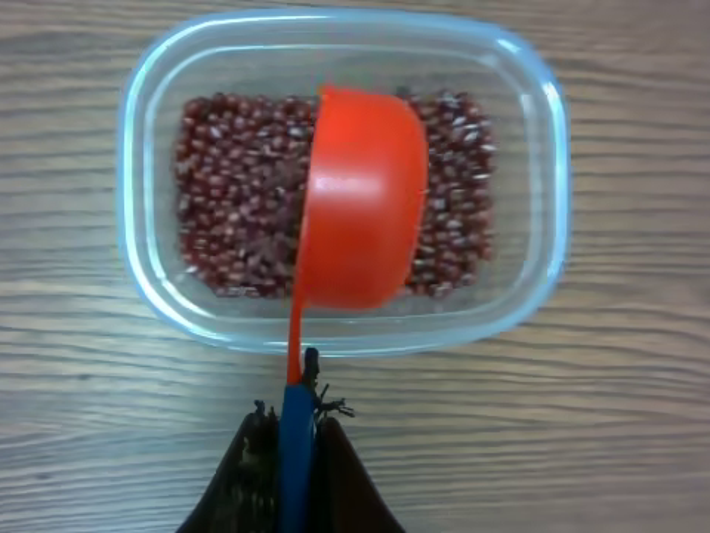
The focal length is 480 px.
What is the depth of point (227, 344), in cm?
16.3
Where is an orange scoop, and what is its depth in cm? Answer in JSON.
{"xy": [367, 150], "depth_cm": 11.2}
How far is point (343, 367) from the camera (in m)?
0.240
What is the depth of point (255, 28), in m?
0.162
